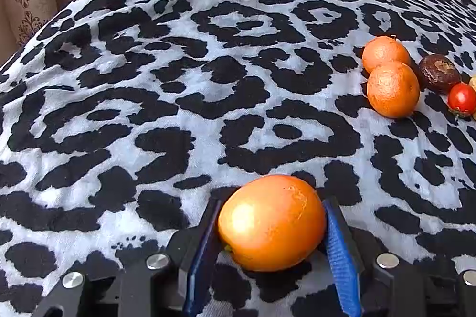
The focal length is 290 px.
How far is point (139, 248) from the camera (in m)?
0.113
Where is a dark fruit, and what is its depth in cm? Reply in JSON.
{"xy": [438, 74], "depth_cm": 21.8}
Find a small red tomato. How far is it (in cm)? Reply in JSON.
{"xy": [462, 98], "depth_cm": 20.0}
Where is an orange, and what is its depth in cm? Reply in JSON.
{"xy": [271, 223], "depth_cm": 9.7}
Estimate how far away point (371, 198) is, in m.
0.149
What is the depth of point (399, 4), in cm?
34.3
